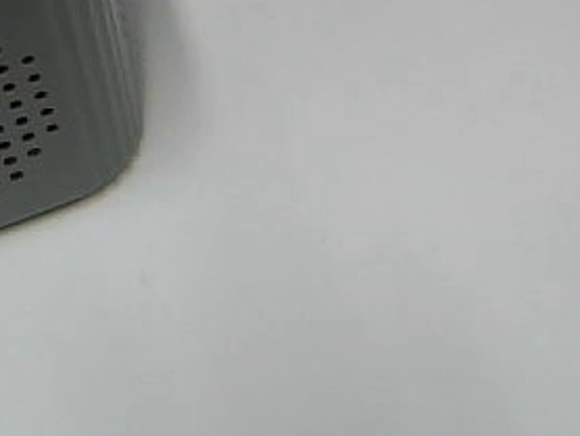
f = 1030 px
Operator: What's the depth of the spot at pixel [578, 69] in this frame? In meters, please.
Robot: 0.466 meters
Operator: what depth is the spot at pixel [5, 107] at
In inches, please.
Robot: 14.6 inches
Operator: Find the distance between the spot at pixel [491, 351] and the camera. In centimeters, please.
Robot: 39.0 centimeters
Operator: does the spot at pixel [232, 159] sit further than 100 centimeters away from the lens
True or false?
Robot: false
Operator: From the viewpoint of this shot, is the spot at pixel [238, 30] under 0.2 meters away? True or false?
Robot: false
